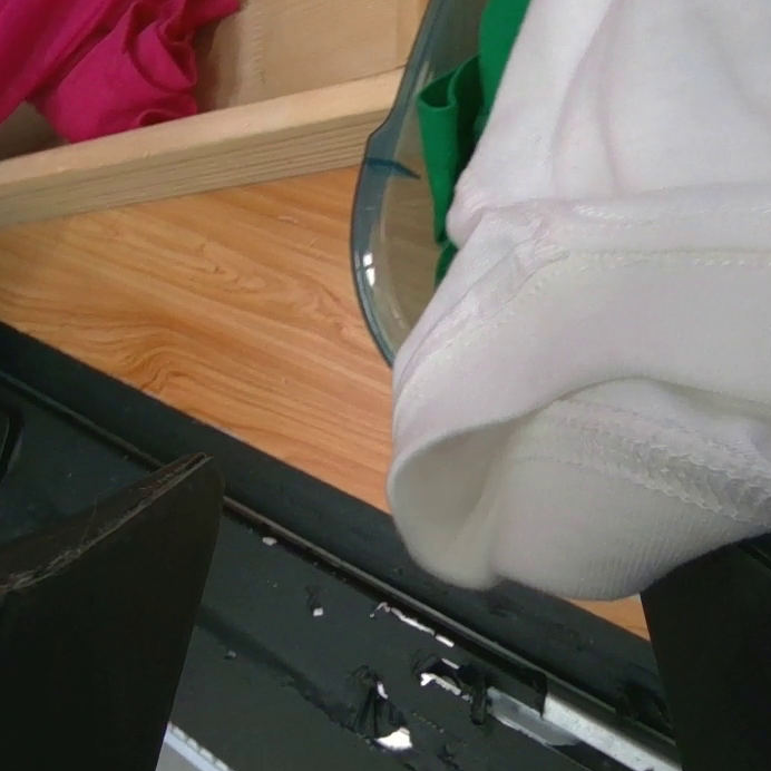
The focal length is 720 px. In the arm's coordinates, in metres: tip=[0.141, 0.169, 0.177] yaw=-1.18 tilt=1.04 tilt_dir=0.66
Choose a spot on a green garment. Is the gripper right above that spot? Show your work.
Green garment: at (455, 99)
Going straight down, the gripper lands at: (591, 462)
Offset right in the picture ≈ -0.023 m
Offset up in the picture ≈ 0.124 m
Picture right, in the arm's axes = (cos(yaw), sin(yaw)) = (cos(-1.18), sin(-1.18)) = (0.381, -0.925)
Picture up, in the arm's axes = (-sin(yaw), cos(yaw)) = (0.925, 0.381)
Move = offset right × picture right + offset up × picture up = -0.023 × (0.381, -0.925) + 0.124 × (0.925, 0.381) = (0.106, 0.069) m
Target = tip + move = (0.141, 0.169) + (0.106, 0.069) = (0.247, 0.238) m
Length of the move = √(0.106² + 0.069²) = 0.126 m
Lined up (within 0.02 m)? 0.126 ≥ 0.02, so no
